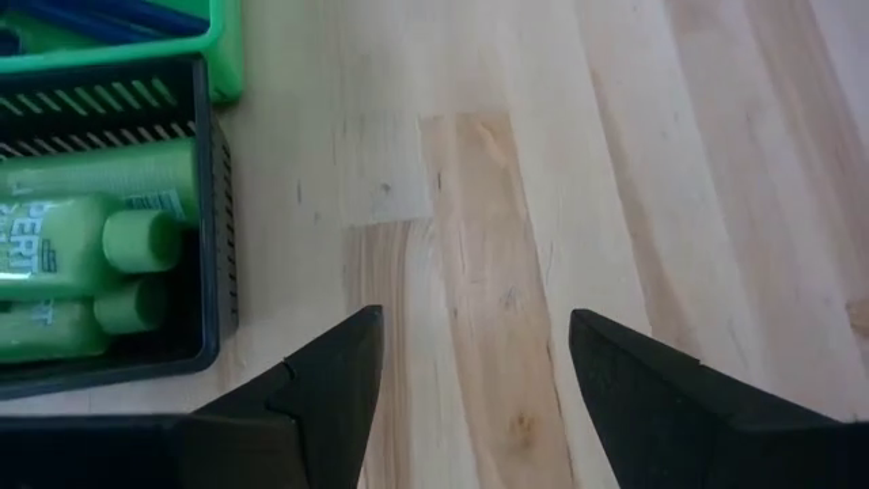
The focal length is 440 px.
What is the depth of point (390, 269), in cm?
19.2
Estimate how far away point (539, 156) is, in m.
0.204
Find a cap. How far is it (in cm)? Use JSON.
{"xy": [140, 231], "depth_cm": 14.8}
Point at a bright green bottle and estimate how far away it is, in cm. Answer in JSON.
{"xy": [76, 242], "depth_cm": 14.3}
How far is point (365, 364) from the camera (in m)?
0.088
